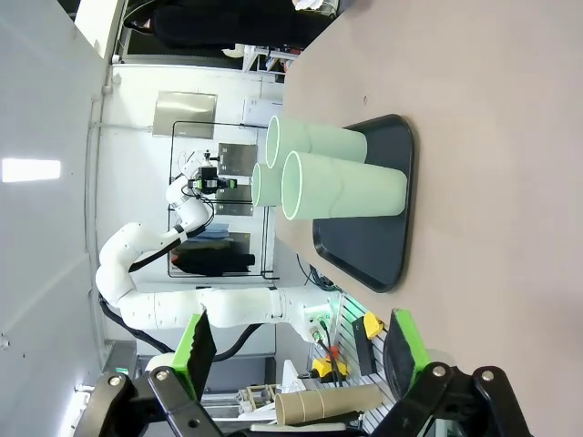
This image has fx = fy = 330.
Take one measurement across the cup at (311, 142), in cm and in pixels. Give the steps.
True span ~ 17.1 cm
Opposite edges: (266, 142), (366, 142)
Apparent span = 366 - 266 = 100 px
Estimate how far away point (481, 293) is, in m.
0.304
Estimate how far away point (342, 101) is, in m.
0.637
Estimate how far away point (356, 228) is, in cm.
57.4
